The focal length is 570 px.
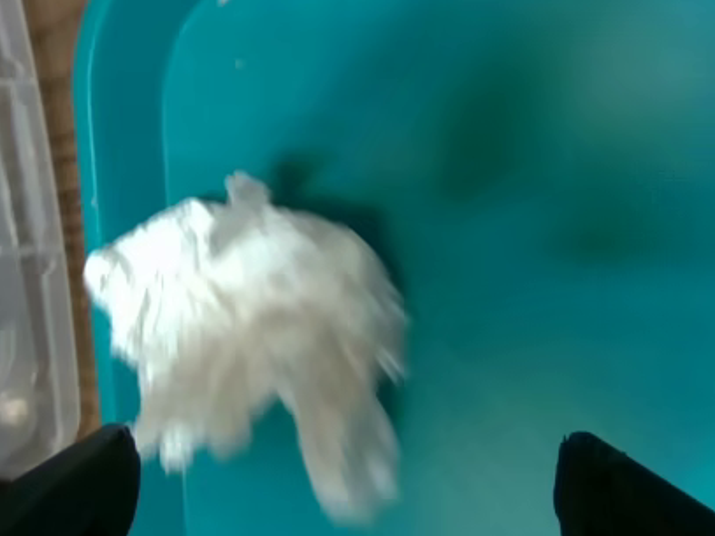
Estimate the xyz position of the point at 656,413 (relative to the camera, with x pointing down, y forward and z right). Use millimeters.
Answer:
(34, 132, 69)

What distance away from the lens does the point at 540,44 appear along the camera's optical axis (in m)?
0.12

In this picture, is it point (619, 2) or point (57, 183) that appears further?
point (57, 183)

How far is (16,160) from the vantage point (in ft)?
0.52

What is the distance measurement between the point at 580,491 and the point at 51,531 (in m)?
0.07

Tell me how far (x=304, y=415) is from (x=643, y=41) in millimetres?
102

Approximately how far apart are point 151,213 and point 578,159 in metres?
0.10

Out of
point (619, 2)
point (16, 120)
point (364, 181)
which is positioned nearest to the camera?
point (619, 2)

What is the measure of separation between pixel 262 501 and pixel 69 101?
0.12 m

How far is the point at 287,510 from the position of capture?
0.544ft

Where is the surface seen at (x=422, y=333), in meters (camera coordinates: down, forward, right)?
(0.016, 0.142, 0.016)

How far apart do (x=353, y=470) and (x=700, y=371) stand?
0.08m

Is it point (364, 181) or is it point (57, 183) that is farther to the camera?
point (57, 183)

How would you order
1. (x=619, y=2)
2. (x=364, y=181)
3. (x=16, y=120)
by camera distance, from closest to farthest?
(x=619, y=2) < (x=364, y=181) < (x=16, y=120)

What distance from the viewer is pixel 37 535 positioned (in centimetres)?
6.6

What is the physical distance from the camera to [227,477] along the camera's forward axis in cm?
16.9

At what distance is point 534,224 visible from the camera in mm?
129

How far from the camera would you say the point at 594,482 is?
0.08 meters

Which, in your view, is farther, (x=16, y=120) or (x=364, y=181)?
(x=16, y=120)

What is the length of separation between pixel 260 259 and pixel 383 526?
91 mm

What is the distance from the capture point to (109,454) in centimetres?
8.5

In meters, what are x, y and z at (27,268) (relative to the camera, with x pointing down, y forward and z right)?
(0.000, 0.168, -0.098)

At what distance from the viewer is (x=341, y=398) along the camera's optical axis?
0.12 meters
